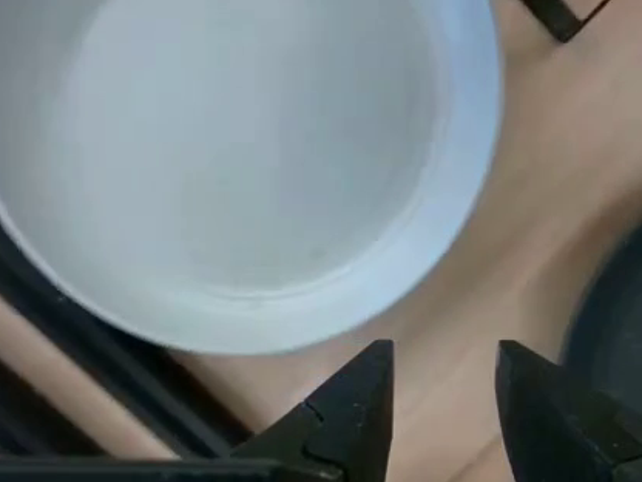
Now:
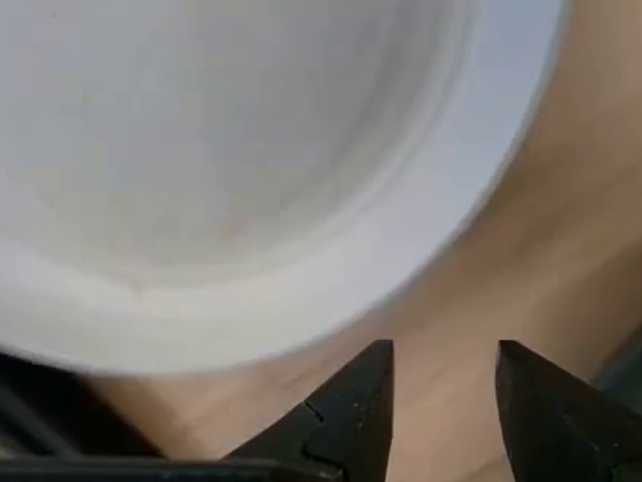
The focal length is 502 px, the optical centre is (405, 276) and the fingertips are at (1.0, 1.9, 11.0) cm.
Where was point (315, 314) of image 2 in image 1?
[368, 309]
